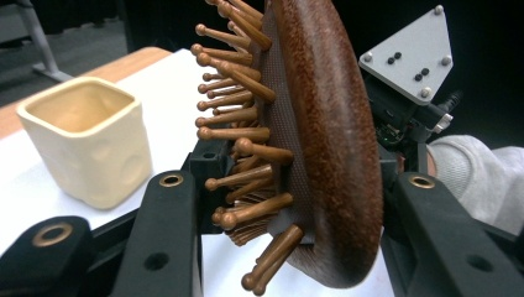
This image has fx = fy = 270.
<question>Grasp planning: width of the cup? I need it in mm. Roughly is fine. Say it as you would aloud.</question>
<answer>one hundred eight millimetres</answer>
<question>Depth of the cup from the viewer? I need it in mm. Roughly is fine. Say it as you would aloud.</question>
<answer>two hundred eighty-seven millimetres</answer>
